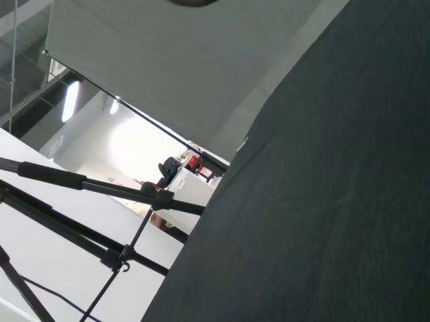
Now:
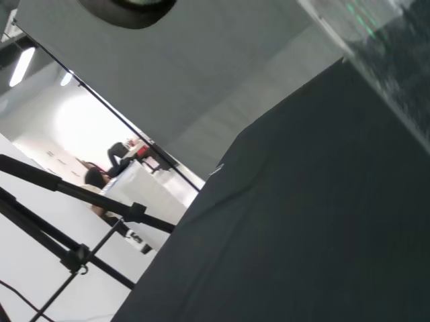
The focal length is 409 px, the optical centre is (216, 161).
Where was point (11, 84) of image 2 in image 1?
[64, 120]
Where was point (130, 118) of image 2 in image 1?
[167, 124]
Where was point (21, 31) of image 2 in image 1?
[64, 67]
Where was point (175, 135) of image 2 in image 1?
[214, 132]
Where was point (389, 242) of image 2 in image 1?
[393, 128]
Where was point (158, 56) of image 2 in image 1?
[183, 56]
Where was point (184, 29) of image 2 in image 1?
[202, 22]
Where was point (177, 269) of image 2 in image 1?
[202, 243]
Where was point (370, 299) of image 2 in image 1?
[371, 194]
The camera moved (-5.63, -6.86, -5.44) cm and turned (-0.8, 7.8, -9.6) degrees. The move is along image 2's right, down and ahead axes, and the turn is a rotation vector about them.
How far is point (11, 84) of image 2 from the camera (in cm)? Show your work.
Same point in image 1: (64, 120)
Lens distortion: small
With the camera's turn undone = (64, 120) rotated by (0.8, -7.8, 9.6) degrees = (7, 80)
Disparity in x = 7 - 11 = -4 px, too small to triangulate
Depth by eye ~ 687.9 cm
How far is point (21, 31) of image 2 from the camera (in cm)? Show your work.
Same point in image 1: (64, 67)
Lens distortion: small
With the camera's turn undone = (64, 67) rotated by (0.8, -7.8, 9.6) degrees = (16, 25)
Disparity in y = 25 - 31 = -6 px, too small to triangulate
Depth by eye ~ 676.9 cm
